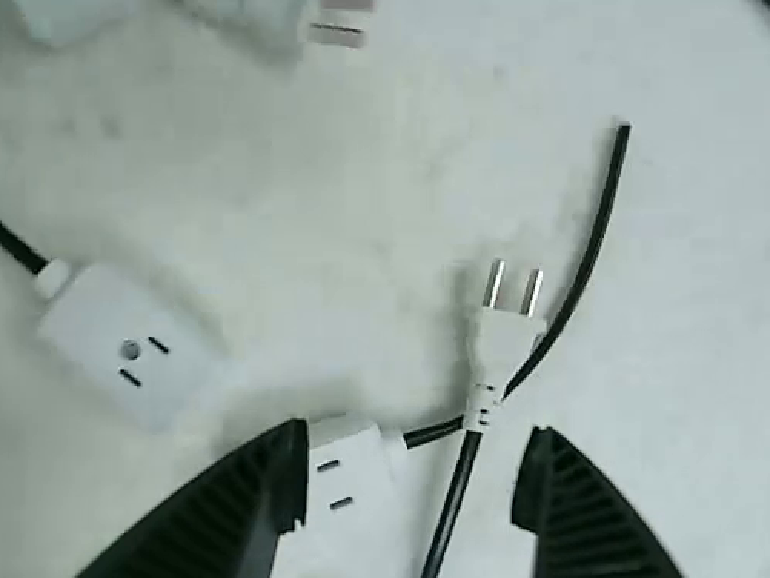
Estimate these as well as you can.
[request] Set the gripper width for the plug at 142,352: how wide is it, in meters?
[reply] About 0.030 m
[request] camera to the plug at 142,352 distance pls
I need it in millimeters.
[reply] About 210 mm
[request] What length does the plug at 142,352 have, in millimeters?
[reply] About 50 mm
